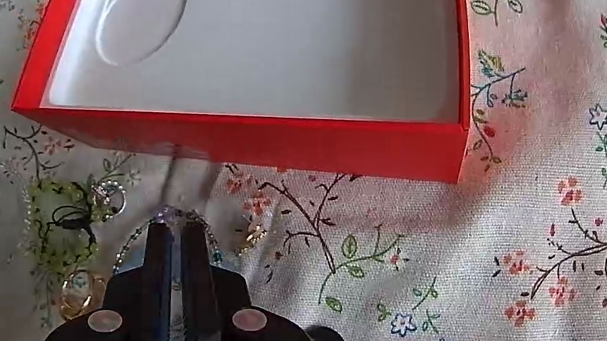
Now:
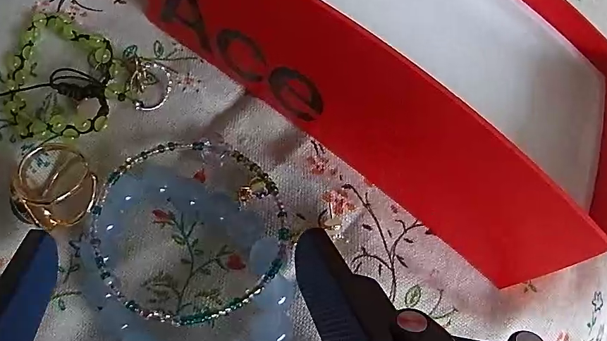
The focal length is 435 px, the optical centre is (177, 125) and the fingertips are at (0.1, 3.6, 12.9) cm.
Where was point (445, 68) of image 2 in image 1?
[262, 59]
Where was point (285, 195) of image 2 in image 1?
[215, 224]
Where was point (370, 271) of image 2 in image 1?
[299, 247]
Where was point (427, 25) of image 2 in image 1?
[237, 23]
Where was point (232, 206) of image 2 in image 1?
[191, 249]
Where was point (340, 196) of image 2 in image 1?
[257, 198]
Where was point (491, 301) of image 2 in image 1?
[447, 202]
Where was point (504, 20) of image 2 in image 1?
out of view
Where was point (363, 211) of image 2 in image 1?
[280, 200]
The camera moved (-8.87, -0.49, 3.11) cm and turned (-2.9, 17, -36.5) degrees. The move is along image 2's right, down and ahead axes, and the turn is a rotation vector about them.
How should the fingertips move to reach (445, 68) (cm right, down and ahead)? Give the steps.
Same point in image 1: (262, 59)
Lens distortion: too large to triangulate
Depth ≈ 12.1 cm
Right of the camera ≈ 8.7 cm
Down from the camera ≈ -1.8 cm
Offset = (right, down, depth) − fingertips = (8.7, -1.8, 12.1) − (0.1, 3.6, 12.9) = (8.6, -5.4, -0.8) cm
Between the fingers? no
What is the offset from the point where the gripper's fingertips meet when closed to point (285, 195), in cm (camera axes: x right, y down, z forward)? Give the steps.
Same point in image 1: (215, 224)
Lens distortion: small
With the camera's turn undone = (215, 224) rotated by (2.9, -17, 36.5) degrees = (31, 168)
Parallax in x = 31 − 285 = -254 px
Pixels from centre = 31 − 177 = -146 px
Depth = (focal length × move right − pixels from centre × move ahead) / parallax = (435 × (-8.87) − (-146) × 3.11) / (-254) = (-3858.45 − (-454.06)) / (-254) = -3404.39 / (-254) = 13.4 cm
Right of the camera = (x − centre x) × depth / focal length = (285 − 177) × 13.4 / 435 = 3.3 cm
Down from the camera = (y − centre y) × depth / focal length = (195 − 125) × 13.4 / 435 = 2.2 cm
Offset = (right, down, depth) − fingertips = (3.3, 2.2, 13.4) − (0.1, 3.6, 12.9) = (3.2, -1.4, 0.5) cm
Between the fingers? maybe
